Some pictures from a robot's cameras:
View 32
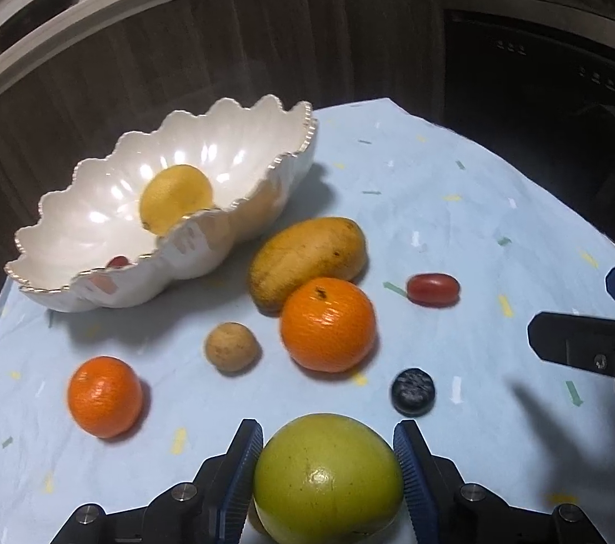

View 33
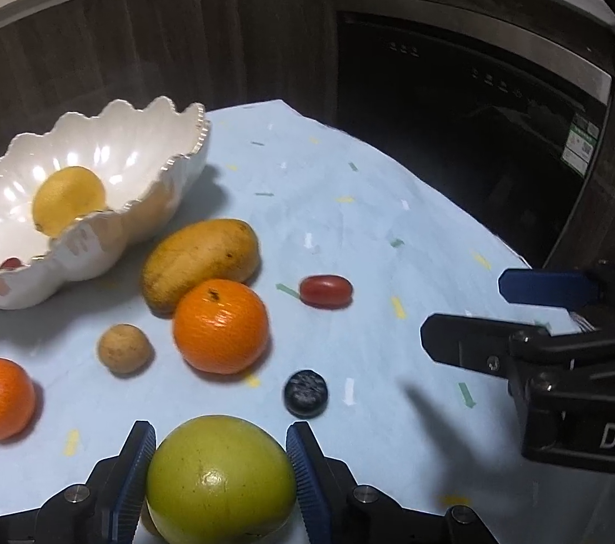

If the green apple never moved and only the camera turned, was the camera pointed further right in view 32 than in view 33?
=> no
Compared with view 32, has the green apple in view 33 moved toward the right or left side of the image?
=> left
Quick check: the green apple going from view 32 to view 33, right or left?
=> left
